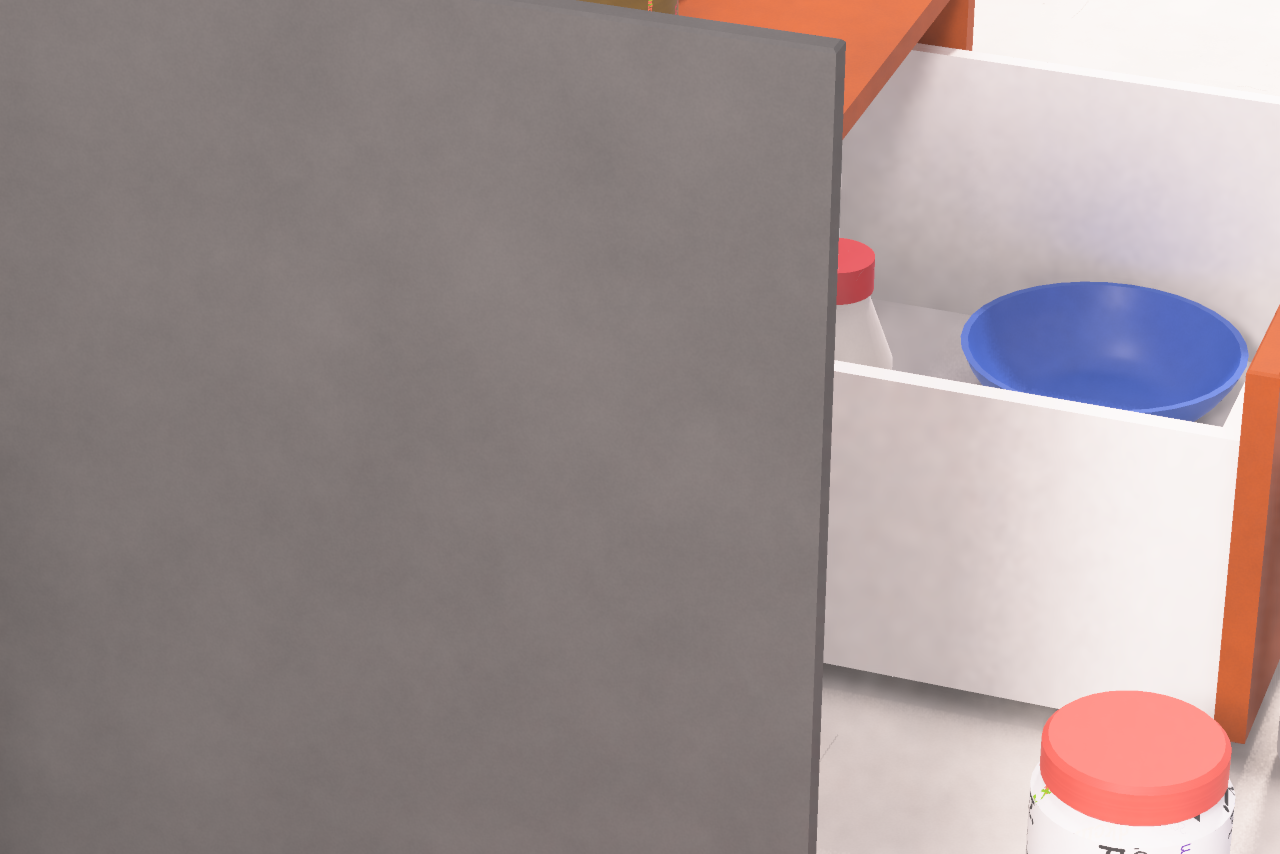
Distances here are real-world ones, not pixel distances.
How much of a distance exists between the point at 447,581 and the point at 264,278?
0.095 m

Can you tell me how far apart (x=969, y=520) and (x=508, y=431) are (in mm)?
434

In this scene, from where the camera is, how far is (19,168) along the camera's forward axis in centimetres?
103.5

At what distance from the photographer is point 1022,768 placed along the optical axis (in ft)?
4.701

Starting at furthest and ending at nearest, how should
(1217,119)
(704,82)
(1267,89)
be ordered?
1. (1267,89)
2. (1217,119)
3. (704,82)

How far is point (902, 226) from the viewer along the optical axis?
171.2 centimetres

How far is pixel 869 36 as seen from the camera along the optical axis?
1.578 meters

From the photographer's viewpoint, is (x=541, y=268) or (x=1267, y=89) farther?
(x=1267, y=89)

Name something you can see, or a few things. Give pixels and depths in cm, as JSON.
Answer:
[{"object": "bowl", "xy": [1107, 348], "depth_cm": 167.3}]

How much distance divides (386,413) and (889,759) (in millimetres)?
454

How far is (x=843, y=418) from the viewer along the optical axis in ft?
4.669

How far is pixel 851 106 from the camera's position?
1521 mm

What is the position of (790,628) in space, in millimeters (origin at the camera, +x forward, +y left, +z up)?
(1018, -39, -52)

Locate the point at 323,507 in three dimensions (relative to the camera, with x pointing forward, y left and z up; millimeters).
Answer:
(1051, 84, -21)

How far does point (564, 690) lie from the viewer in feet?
3.449

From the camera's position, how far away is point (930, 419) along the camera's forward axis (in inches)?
55.55

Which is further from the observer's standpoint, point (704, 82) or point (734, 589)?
point (734, 589)

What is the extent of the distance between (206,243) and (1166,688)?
52.4 cm
